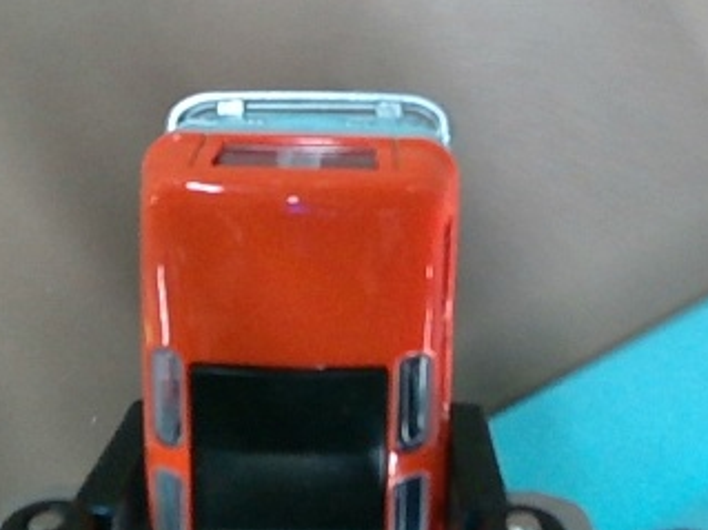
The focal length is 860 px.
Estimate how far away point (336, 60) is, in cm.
24.2
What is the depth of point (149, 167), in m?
0.125
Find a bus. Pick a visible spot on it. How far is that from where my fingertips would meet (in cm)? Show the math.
Where the fingertips would meet: at (312, 453), depth ≈ 16.4 cm
Bus: at (298, 209), depth ≈ 12.3 cm
Ahead = object depth - fingertip depth = 12.3 - 16.4 = -4.1 cm
Right of the fingertips ≈ 0.1 cm
Down from the fingertips ≈ -5.0 cm
Straight-line distance = √(ahead² + right² + down²) = √((-4.1)² + 0.1² + (-5.0)²) = 6.5 cm
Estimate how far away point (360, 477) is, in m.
0.128
